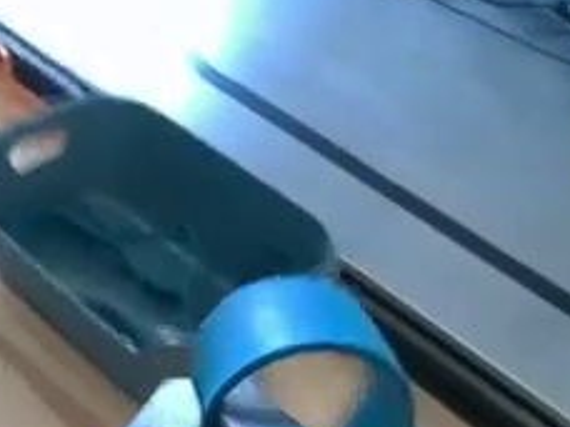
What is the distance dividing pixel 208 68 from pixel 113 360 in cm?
206.3

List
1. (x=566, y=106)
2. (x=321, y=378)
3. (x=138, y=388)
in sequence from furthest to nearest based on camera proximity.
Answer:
(x=566, y=106)
(x=321, y=378)
(x=138, y=388)

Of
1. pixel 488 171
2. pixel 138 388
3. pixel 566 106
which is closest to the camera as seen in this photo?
pixel 138 388

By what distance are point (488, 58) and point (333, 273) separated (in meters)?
2.519

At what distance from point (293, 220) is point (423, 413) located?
10.3 centimetres

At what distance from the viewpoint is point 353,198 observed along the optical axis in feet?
6.574

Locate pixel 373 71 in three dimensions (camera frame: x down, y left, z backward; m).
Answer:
(-0.415, -0.246, -2.519)

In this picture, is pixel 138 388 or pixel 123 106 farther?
pixel 123 106

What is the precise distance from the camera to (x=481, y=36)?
9.343ft

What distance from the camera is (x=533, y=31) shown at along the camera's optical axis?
2970mm

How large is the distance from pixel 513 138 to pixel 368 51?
520mm

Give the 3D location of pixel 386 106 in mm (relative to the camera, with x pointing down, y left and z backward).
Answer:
(-295, -267, -2379)

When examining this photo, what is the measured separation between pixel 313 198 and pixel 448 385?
159.3 cm

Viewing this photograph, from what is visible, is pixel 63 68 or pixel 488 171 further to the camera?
pixel 488 171

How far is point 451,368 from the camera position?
375 mm

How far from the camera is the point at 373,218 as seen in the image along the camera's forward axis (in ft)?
6.428

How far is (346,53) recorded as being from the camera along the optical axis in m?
2.570

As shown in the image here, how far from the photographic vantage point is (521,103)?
2.555m

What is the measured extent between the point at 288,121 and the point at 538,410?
1.860m

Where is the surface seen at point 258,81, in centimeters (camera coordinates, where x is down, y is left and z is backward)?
(-36.8, 8.3, -233.1)

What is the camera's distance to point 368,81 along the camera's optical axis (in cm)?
246.1

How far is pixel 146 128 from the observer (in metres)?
0.397
